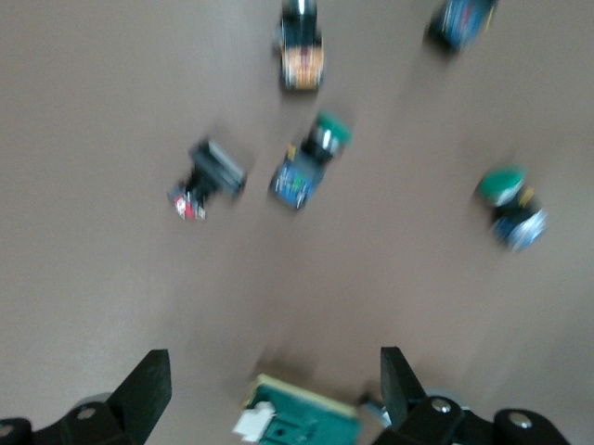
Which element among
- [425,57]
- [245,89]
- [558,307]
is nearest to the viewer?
[245,89]

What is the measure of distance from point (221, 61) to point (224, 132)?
0.188 ft

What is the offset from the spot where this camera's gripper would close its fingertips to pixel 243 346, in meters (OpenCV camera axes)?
(-0.044, 0.062, 0.191)

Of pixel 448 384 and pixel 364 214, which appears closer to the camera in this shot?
pixel 364 214

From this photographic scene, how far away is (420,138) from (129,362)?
13.78 inches

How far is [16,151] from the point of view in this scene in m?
0.286

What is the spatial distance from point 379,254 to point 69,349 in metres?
0.305

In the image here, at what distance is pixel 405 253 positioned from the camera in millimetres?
365

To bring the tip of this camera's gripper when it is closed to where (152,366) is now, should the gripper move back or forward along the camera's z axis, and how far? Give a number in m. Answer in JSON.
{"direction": "back", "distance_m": 0.031}

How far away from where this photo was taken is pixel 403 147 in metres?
0.341

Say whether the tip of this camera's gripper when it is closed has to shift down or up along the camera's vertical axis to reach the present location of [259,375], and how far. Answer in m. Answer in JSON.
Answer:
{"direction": "down", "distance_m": 0.094}

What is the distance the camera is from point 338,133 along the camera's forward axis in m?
0.299

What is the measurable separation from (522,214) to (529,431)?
30.9cm

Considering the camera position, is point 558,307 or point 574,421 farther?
point 574,421

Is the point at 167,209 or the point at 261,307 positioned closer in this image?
the point at 167,209

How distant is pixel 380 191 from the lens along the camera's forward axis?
1.136 feet

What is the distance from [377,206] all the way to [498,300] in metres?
0.185

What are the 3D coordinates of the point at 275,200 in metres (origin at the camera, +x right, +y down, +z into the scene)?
(-0.022, -0.021, 0.330)

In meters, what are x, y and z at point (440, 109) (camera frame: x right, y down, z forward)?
(0.134, -0.109, 0.340)

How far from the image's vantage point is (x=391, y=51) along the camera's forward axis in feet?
1.051

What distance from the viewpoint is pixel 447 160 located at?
1.155 ft

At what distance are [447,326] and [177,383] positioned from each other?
0.289 metres

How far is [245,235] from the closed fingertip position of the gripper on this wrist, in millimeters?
180

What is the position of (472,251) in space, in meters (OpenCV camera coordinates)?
(0.184, 0.029, 0.378)

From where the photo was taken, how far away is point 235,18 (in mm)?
293

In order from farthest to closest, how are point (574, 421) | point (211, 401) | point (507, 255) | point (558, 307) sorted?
point (574, 421)
point (558, 307)
point (507, 255)
point (211, 401)

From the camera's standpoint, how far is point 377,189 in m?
0.346
